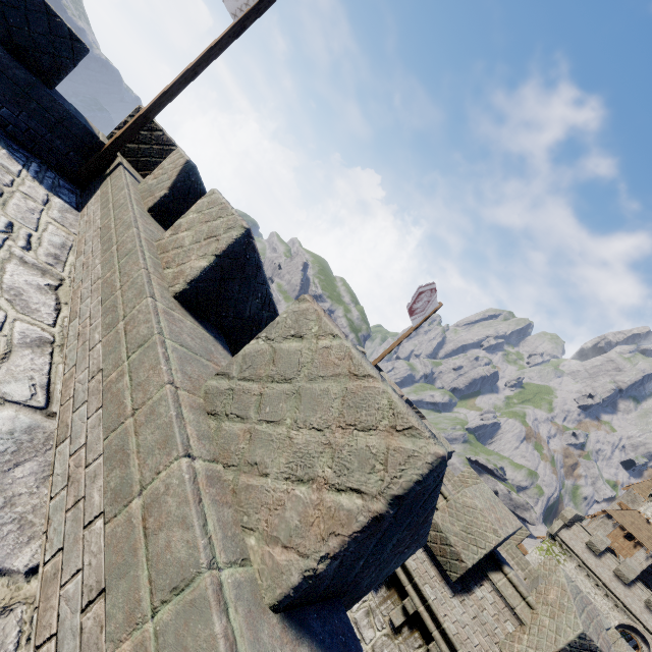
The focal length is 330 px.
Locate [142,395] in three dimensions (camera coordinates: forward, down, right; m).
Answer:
(2.02, 0.43, -1.14)

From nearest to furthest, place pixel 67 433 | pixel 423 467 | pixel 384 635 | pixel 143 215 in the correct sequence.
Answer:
1. pixel 423 467
2. pixel 67 433
3. pixel 143 215
4. pixel 384 635

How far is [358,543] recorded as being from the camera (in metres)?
1.34

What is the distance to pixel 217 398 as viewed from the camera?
208 cm

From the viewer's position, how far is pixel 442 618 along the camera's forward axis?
8.26 m

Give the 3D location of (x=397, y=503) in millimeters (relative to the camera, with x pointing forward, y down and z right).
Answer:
(1324, 722, 292)

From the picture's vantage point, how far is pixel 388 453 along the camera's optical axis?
4.61ft

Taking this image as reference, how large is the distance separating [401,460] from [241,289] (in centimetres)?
251

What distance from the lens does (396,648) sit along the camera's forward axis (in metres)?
8.80

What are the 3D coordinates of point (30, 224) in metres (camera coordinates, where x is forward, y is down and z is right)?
(4.05, -1.26, -3.68)

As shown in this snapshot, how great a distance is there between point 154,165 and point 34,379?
18.5ft

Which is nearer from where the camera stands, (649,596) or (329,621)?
(329,621)

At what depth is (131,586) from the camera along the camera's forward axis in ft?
4.50

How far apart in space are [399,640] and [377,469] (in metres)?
11.0

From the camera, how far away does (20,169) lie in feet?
16.3

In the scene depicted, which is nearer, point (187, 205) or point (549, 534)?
point (187, 205)

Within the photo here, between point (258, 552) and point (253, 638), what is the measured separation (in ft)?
0.99

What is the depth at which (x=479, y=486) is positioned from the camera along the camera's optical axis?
9.50 metres

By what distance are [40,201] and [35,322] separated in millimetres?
2929

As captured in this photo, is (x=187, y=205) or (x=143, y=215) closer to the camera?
(x=143, y=215)

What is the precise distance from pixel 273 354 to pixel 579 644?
974 centimetres

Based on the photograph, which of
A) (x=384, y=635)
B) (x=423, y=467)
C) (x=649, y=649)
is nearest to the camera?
(x=423, y=467)

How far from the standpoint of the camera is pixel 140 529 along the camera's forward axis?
1.50 meters
